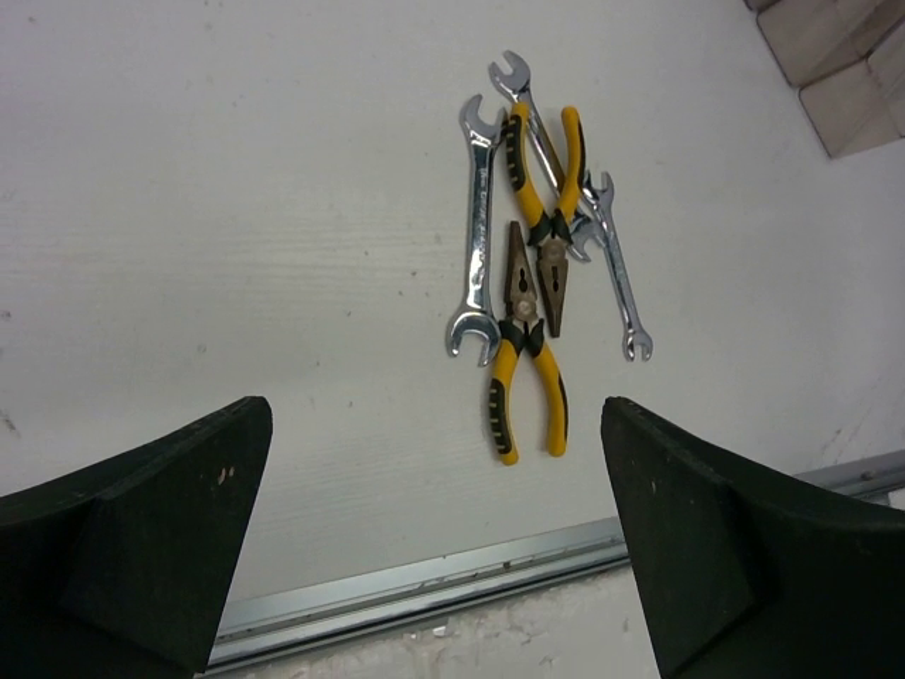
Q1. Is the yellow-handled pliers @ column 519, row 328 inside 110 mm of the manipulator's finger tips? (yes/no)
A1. no

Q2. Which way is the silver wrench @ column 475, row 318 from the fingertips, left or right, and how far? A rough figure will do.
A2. right: 19 mm

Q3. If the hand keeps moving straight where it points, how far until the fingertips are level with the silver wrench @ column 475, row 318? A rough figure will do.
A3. approximately 167 mm

